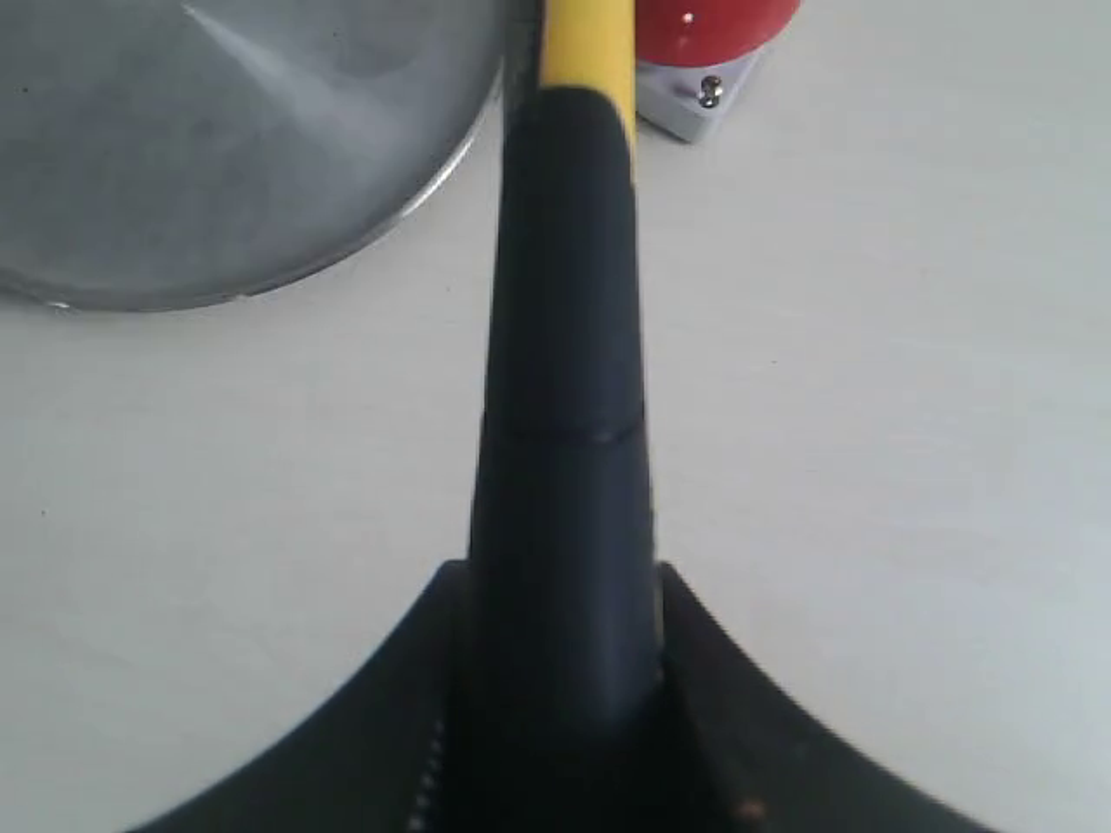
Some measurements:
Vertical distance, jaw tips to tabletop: 172 millimeters
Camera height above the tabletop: 296 millimeters
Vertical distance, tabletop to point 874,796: 230 millimeters
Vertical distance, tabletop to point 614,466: 216 millimeters
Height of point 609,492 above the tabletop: 216 millimeters
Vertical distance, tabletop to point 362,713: 218 millimeters
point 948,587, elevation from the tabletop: 0 millimeters
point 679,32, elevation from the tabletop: 45 millimeters
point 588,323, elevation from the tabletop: 215 millimeters
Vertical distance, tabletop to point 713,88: 30 millimeters
